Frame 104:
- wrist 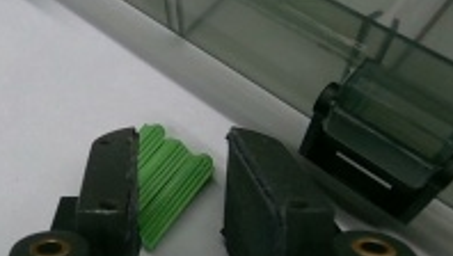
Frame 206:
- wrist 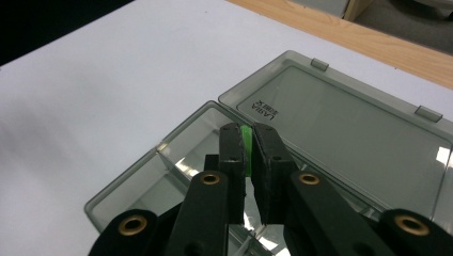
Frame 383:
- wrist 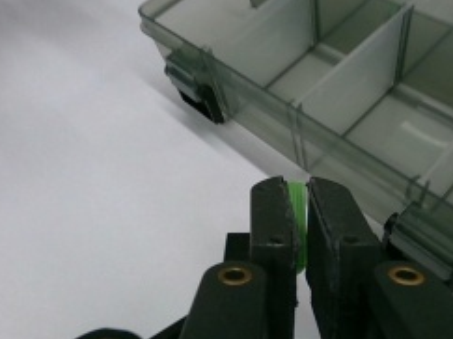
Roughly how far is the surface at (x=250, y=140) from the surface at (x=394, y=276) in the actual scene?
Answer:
That's roughly 12.4 cm.
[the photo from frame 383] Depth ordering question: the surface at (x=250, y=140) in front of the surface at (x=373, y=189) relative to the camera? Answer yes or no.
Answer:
no
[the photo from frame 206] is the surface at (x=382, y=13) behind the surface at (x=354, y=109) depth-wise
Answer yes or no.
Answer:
yes
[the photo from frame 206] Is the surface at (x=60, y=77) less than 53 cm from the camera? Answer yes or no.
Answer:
yes
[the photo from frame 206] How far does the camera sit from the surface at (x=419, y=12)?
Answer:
Its depth is about 138.8 cm.
